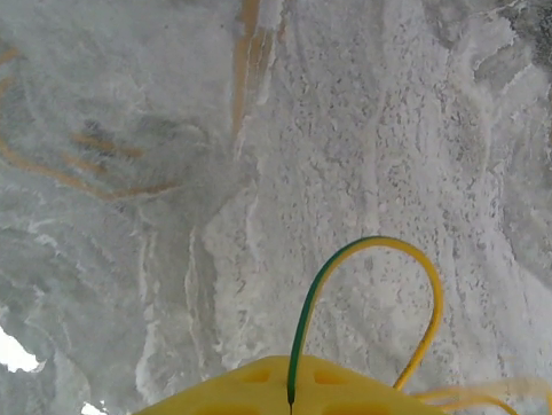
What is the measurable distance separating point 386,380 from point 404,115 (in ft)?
0.289

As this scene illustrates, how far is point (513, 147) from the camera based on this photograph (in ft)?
0.504

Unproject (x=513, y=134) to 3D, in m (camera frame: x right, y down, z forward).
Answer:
(0.082, -0.025, 0.153)

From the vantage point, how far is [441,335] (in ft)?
0.507

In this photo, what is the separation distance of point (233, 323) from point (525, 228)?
4.27 inches

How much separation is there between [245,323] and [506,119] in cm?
11.1

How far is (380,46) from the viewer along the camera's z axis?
13.7 cm

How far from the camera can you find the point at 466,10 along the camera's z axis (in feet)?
0.469

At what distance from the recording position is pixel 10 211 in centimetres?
11.6

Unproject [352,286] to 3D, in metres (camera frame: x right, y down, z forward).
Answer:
(0.024, 0.025, 0.143)

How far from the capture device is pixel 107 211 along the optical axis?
0.400 feet

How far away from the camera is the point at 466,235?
0.153 meters

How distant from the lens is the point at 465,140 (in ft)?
0.486

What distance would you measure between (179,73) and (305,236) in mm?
59

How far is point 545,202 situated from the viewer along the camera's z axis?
6.29 inches

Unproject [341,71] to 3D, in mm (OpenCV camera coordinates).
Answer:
(20, -41, 134)

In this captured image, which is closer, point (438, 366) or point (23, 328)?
point (23, 328)

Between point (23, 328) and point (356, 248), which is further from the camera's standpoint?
point (356, 248)

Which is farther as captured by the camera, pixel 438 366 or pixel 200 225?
pixel 438 366

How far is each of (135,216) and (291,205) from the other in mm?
45

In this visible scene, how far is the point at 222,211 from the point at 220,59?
4.3 cm
